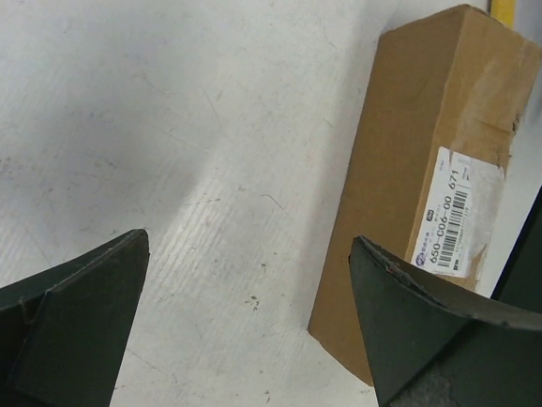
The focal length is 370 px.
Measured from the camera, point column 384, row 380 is 107 millimeters away.
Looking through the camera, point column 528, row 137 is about 382 millimeters away.
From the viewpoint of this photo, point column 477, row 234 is 241 millimeters away.
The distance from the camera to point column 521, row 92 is 239 millimeters.
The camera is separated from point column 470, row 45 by 215 millimeters.
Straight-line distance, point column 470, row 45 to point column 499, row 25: 26 millimeters.
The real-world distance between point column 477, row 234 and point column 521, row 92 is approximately 96 millimeters.
